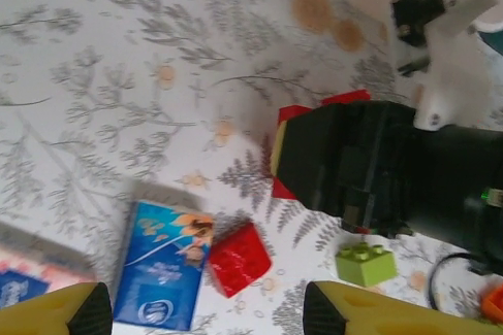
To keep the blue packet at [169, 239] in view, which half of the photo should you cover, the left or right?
right
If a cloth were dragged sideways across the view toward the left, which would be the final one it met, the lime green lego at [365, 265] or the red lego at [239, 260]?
the red lego
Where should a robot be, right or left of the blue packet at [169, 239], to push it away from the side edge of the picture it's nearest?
left
